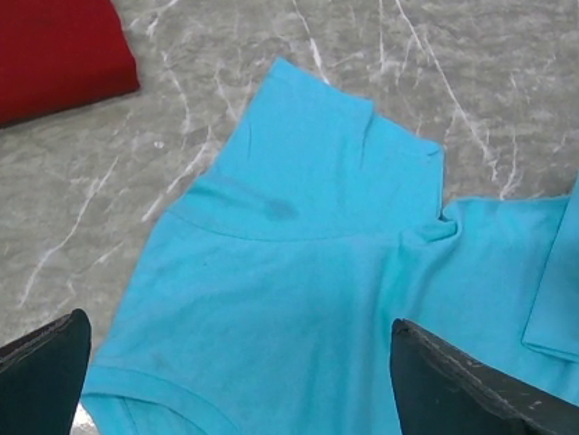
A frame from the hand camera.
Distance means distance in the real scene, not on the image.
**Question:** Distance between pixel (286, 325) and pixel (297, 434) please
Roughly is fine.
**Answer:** In the real scene, pixel (286, 325) and pixel (297, 434) are separated by 3 inches, point to point.

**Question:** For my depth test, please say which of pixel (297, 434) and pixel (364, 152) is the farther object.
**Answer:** Comparing pixel (297, 434) with pixel (364, 152), the object at greater depth is pixel (364, 152).

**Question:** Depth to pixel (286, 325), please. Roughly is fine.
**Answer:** From the viewpoint of this photo, pixel (286, 325) is 15 inches away.

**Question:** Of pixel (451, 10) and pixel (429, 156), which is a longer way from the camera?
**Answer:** For pixel (451, 10) versus pixel (429, 156), the deeper object is pixel (451, 10).

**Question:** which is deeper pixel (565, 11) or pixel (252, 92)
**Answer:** Measured from the camera, the farther of pixel (565, 11) and pixel (252, 92) is pixel (565, 11).

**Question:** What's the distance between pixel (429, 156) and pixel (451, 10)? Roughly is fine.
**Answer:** The vector from pixel (429, 156) to pixel (451, 10) has a length of 7 inches.

